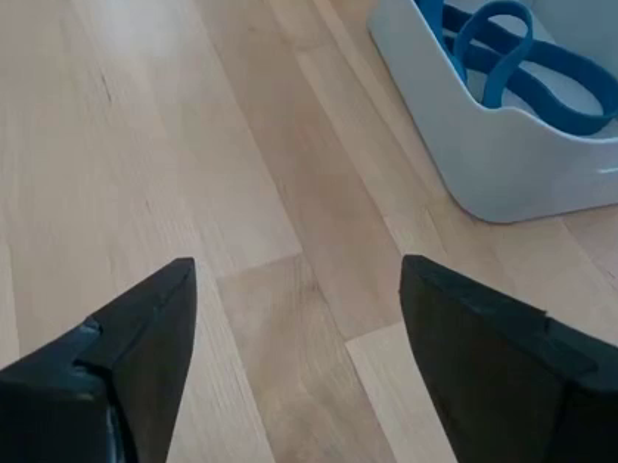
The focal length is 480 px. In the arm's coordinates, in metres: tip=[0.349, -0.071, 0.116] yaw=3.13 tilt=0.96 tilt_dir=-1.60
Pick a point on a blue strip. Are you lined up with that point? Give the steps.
Blue strip: pixel (494, 61)
Where the gripper would land if lowered vertically: (263, 400)
Gap right in the picture ~ 0.149 m
Gap up in the picture ~ 0.199 m
Picture right, in the arm's axes = (cos(yaw), sin(yaw)) = (cos(3.13), sin(3.13)) = (-1.000, 0.012)
Picture up, in the arm's axes = (-sin(yaw), cos(yaw)) = (-0.012, -1.000)
Move = gap right * picture right + gap up * picture up = 0.149 * (-1.000, 0.012) + 0.199 * (-0.012, -1.000) = (-0.151, -0.197) m
Goal = tip + move = (0.349, -0.071) + (-0.151, -0.197) = (0.198, -0.268) m
Distance to move = sqrt((-0.151)**2 + (-0.197)**2) = 0.248 m
Lined up (within 0.02 m)? 0.248 >= 0.02, so no
